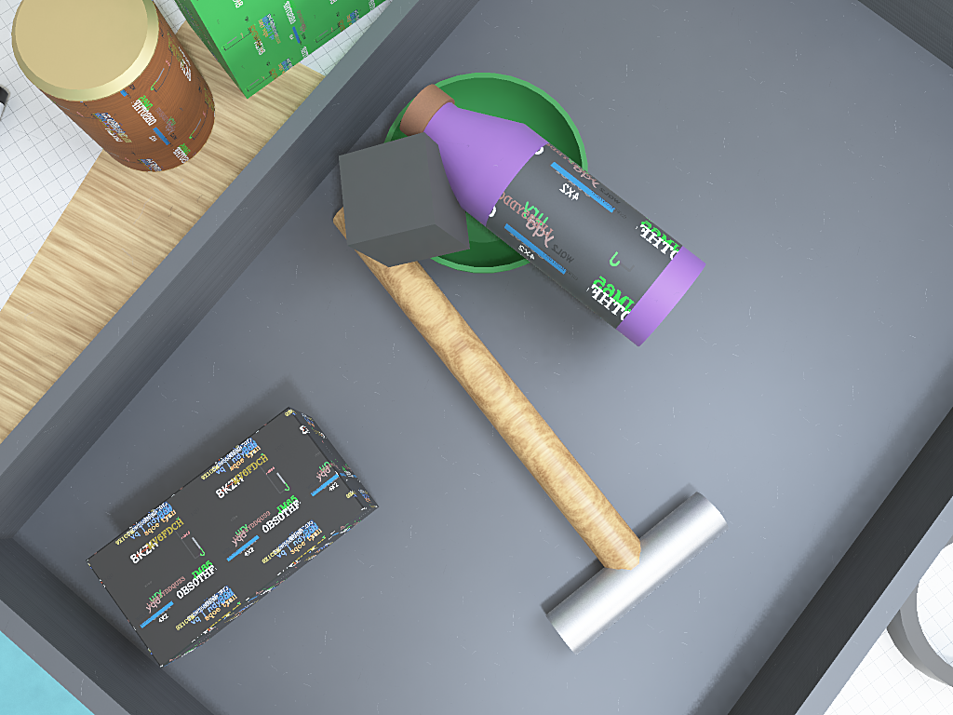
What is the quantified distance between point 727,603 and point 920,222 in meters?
0.259

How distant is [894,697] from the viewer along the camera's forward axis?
0.515 metres

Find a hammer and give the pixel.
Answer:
(555, 468)

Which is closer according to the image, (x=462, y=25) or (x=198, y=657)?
(x=198, y=657)

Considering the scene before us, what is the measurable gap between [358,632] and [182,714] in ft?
0.330

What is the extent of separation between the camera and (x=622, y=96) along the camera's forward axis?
1.842ft

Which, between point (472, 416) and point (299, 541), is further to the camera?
point (472, 416)

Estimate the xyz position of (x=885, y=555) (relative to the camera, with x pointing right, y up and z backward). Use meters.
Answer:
(0.214, -0.104, -0.475)

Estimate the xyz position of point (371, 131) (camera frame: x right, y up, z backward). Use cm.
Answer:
(-6.4, 13.9, -55.7)

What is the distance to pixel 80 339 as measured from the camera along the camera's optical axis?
1.774 ft

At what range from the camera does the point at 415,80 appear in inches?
22.14

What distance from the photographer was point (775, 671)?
1.615ft

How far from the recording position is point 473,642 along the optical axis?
513 millimetres

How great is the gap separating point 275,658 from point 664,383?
273 millimetres

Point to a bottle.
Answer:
[557, 215]

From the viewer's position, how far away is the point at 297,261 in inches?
21.46

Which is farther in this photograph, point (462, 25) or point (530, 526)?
point (462, 25)

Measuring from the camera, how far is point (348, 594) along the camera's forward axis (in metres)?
0.517

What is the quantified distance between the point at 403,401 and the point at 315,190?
0.141 m
